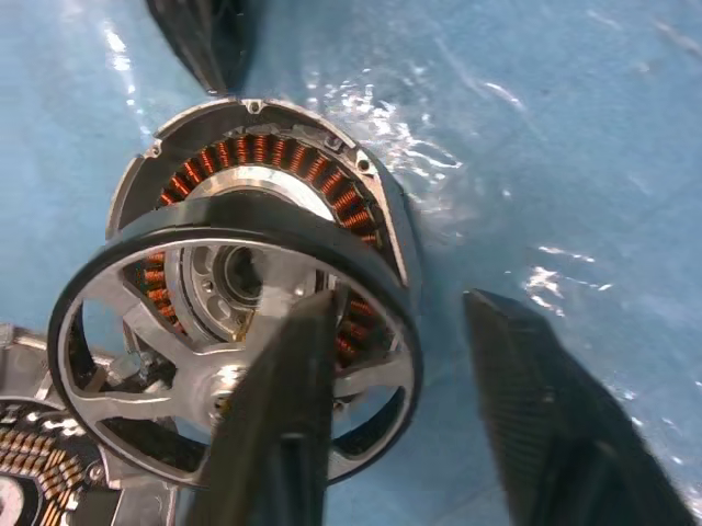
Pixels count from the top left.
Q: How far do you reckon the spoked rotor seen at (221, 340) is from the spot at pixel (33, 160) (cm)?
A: ~12.2 cm
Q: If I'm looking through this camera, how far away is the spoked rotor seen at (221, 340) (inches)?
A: I'd say 4.0 in.
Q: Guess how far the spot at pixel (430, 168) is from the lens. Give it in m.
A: About 0.127 m from the camera.
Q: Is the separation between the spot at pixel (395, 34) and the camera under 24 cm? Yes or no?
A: Yes
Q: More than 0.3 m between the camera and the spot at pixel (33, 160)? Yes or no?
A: No
